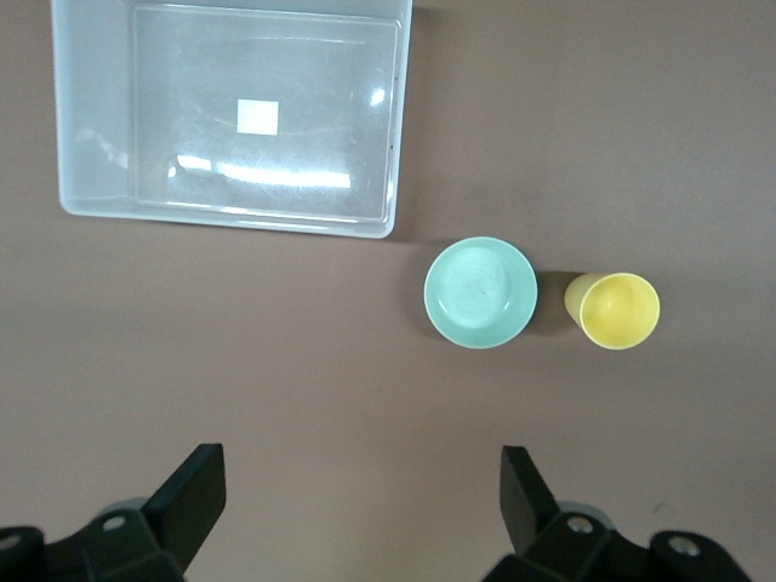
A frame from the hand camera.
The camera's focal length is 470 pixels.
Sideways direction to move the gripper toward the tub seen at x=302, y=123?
left

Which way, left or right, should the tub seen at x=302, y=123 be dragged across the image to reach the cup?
right

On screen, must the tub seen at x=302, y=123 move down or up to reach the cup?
down

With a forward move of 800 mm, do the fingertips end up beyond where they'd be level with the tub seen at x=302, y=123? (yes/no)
yes

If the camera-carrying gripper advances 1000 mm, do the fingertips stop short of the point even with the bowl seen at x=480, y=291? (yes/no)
no

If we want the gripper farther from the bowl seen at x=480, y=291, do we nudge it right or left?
left

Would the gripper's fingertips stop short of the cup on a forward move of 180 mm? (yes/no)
yes

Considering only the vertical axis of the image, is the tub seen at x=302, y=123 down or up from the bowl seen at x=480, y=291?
up

